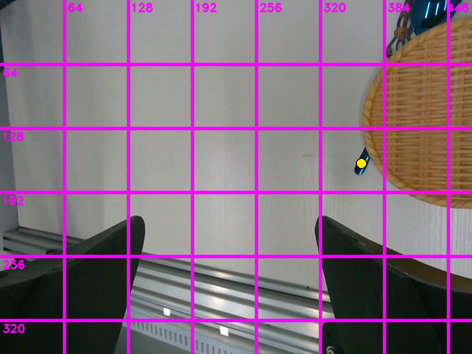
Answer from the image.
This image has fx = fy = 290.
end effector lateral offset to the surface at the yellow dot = Right: 149 millimetres.
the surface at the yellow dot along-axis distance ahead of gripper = 147 millimetres.
